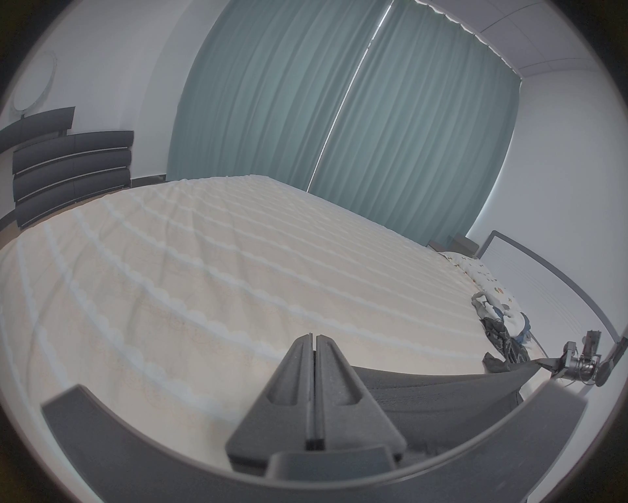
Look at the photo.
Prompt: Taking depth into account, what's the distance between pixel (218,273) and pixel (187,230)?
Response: roughly 14.4 cm

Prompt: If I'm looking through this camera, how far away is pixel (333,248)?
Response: roughly 48.7 cm

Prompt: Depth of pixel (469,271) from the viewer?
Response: roughly 91.4 cm

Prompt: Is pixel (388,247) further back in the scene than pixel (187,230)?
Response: yep

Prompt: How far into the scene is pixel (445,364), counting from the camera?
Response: roughly 23.0 cm

